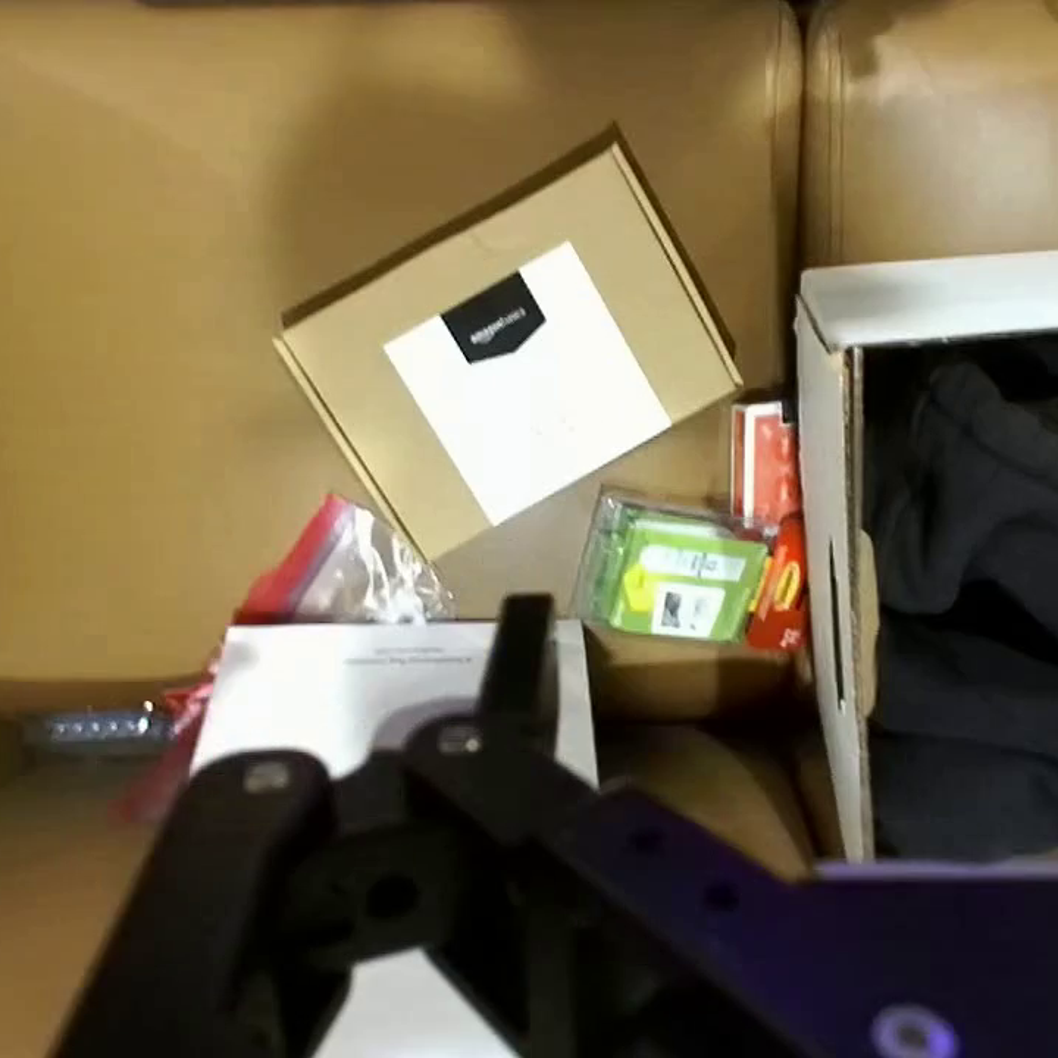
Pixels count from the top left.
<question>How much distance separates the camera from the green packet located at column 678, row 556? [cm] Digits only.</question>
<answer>69.9</answer>
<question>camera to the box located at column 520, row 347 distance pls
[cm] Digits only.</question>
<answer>64.7</answer>
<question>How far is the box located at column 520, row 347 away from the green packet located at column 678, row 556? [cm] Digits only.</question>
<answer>16.7</answer>
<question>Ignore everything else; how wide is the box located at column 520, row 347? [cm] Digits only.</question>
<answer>23.3</answer>
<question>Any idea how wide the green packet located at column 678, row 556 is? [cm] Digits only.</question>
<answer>11.8</answer>
